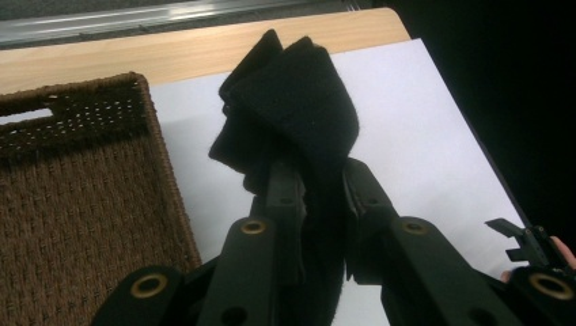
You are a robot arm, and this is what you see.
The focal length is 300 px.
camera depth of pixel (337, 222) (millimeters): 95
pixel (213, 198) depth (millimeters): 400
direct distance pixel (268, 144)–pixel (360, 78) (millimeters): 478
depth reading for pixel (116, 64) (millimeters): 435
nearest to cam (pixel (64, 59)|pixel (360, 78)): pixel (64, 59)
